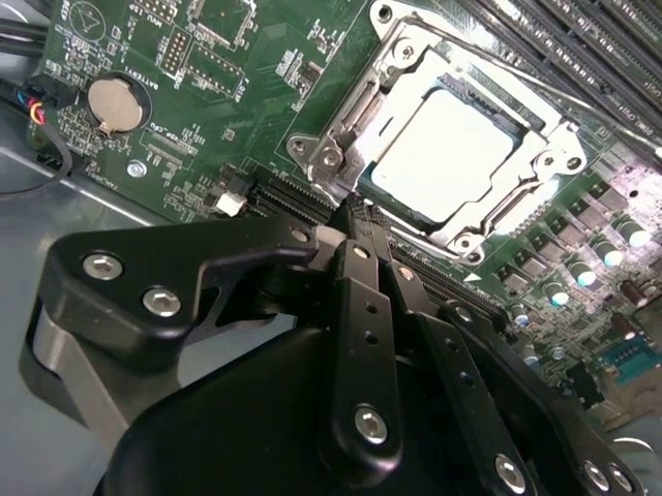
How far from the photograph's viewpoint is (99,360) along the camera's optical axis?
0.067 m

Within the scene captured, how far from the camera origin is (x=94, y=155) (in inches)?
6.69

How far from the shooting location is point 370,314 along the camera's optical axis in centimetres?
9.0

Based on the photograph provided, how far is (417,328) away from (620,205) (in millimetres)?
129

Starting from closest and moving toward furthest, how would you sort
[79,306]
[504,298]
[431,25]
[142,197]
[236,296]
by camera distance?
[79,306], [236,296], [431,25], [142,197], [504,298]

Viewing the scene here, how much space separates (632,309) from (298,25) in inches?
8.02

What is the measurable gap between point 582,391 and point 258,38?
0.232 metres

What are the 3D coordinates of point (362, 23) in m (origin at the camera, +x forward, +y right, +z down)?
(0.138, 0.011, -0.076)

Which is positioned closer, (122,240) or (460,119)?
(122,240)

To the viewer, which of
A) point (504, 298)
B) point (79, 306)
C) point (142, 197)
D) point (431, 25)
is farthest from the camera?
point (504, 298)

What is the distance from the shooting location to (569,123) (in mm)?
152

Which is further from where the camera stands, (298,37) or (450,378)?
(298,37)

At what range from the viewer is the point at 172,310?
70mm

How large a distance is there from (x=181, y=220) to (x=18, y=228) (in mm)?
60

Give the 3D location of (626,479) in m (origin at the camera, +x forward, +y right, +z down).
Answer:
(0.079, 0.058, 0.046)

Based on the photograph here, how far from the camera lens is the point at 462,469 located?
6.5 centimetres

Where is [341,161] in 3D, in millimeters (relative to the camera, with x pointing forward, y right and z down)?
(160, 5, -33)

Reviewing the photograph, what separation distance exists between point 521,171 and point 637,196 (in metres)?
0.053

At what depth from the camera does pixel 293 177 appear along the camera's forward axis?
17.1cm

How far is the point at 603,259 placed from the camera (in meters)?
0.177

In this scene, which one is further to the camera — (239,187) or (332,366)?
(239,187)

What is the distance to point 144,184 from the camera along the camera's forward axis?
0.176 metres
